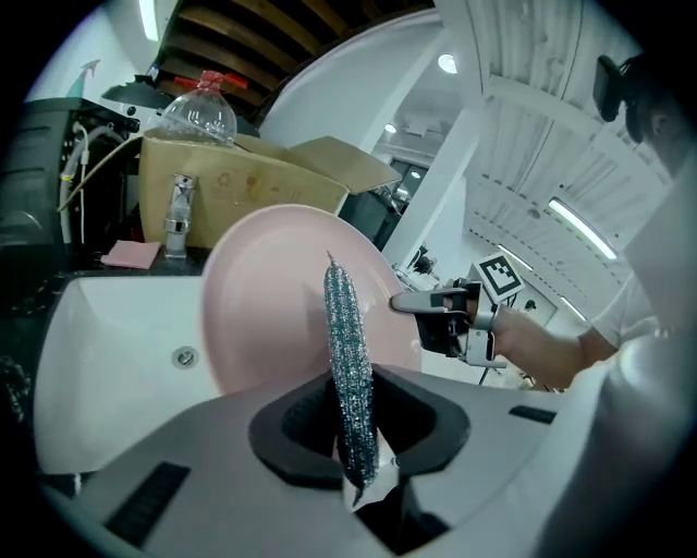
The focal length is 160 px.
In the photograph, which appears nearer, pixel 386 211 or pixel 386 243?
pixel 386 211

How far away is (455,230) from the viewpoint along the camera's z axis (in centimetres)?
410.0

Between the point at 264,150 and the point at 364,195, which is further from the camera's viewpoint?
the point at 364,195

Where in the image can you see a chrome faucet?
(180, 213)

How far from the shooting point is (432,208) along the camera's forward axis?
126.1 centimetres

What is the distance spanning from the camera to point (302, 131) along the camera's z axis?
3.019 ft

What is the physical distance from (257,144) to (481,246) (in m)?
5.763

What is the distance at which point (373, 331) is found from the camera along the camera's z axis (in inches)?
8.67

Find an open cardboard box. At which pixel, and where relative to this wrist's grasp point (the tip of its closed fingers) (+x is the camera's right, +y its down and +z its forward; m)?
(257,180), offset (-0.226, -0.289, 0.206)

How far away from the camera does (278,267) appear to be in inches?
5.59

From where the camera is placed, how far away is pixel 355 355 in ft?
0.285

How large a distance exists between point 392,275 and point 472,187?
3.705 metres

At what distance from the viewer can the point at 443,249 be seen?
4.447m

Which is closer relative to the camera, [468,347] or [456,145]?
[468,347]

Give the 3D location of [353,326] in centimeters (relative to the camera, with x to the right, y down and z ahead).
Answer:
(0.1, 2.6, 9.4)

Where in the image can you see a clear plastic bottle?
(206,104)

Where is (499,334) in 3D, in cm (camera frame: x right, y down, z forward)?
(20.4, 7.2, 17.5)

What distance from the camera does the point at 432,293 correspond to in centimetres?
21.8

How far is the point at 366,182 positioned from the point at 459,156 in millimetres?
1284
